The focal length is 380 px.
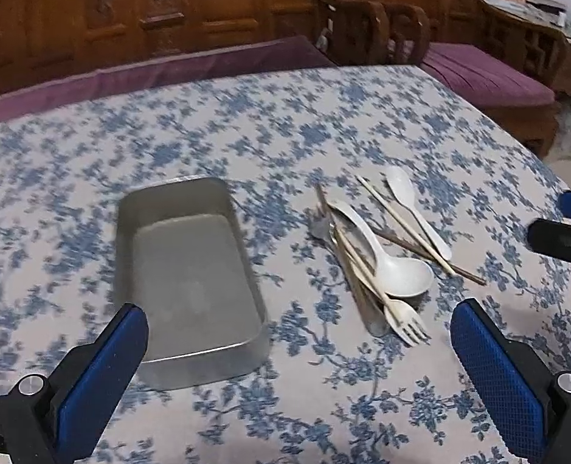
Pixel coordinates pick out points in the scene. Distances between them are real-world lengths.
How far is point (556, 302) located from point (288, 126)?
46.6 centimetres

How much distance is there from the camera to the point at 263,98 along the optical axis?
666 millimetres

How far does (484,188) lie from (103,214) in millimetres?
518

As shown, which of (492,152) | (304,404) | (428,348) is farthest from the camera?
(492,152)

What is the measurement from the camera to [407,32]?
93.5cm

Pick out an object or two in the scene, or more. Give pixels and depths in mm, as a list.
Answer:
- slim white spoon (413,206): 440 mm
- pale fork (401,315): 311 mm
- empty grey metal tray (191,267): 376 mm
- blue-flowered tablecloth (239,127): 586 mm
- white soup spoon (391,261): 367 mm

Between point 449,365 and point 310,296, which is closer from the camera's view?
point 449,365

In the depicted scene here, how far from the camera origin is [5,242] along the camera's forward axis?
392 mm

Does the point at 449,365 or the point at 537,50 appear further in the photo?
the point at 537,50

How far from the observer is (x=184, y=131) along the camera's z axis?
1.897ft

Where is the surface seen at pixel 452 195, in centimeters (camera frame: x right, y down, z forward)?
(22.2, -4.6, 46.1)

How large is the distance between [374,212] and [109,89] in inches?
38.12

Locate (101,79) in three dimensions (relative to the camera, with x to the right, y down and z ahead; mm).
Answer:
(-626, -498, 1071)

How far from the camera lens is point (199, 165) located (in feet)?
1.68

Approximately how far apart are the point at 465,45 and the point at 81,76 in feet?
5.25

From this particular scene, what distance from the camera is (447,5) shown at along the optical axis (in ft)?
4.34

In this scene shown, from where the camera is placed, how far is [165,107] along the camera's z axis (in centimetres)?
64.9

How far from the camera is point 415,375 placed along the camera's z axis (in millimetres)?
290
